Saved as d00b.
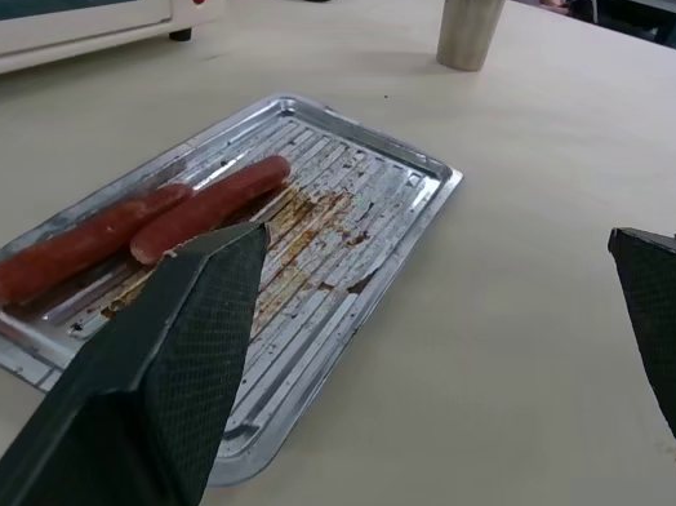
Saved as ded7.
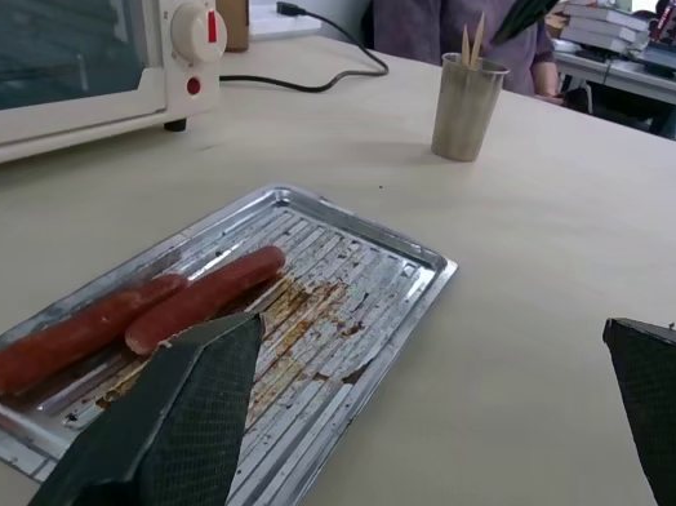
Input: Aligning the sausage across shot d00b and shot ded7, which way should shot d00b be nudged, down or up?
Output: down
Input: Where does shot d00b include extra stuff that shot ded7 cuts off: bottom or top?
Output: bottom
